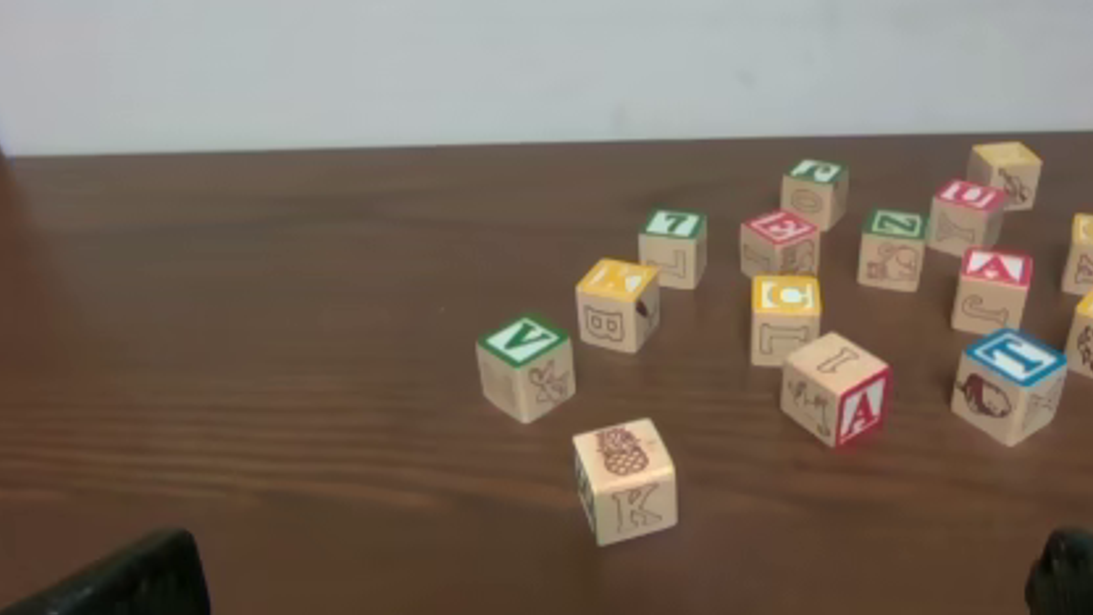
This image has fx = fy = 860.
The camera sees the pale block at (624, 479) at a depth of 29.2 centimeters.
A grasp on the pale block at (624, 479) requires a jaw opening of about 3.3 centimeters.
